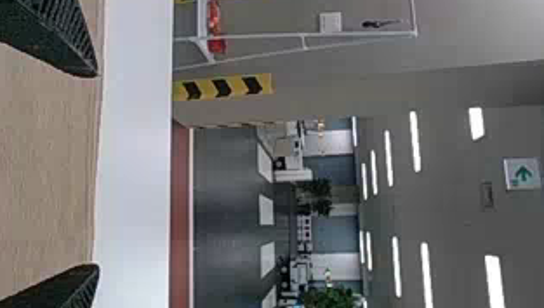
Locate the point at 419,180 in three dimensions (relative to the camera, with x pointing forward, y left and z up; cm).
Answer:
(629.6, -239.6, -43.0)

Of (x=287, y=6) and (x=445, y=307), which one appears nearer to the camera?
(x=287, y=6)

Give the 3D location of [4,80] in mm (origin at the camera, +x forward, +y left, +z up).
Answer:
(275, 204, 56)

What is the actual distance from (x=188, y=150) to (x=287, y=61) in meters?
1.35

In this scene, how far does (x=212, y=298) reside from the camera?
366.6 centimetres

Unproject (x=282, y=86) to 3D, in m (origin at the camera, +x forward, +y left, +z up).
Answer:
(2.246, -0.057, 0.397)

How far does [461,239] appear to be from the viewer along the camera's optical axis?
455.8 centimetres

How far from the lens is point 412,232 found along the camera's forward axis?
22.280 feet

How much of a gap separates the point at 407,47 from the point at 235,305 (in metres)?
3.61

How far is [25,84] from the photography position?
0.963 ft

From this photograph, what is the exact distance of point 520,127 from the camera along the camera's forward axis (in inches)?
125.21

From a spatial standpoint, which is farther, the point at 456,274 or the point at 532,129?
the point at 456,274

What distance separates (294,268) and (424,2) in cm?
792.1

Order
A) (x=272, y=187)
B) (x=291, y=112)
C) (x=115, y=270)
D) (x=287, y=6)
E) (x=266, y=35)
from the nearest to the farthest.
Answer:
(x=115, y=270) < (x=266, y=35) < (x=287, y=6) < (x=291, y=112) < (x=272, y=187)

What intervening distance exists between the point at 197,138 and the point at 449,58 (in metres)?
2.14

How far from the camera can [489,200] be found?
370.5cm

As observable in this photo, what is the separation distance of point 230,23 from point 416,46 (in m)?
1.09

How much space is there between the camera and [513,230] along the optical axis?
10.915 ft

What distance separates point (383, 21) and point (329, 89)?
0.47 metres

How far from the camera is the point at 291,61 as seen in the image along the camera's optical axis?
2239 millimetres

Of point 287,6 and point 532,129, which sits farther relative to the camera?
point 532,129

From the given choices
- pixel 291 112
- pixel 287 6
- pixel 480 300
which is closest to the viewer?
pixel 287 6

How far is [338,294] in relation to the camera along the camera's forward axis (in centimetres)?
884.4
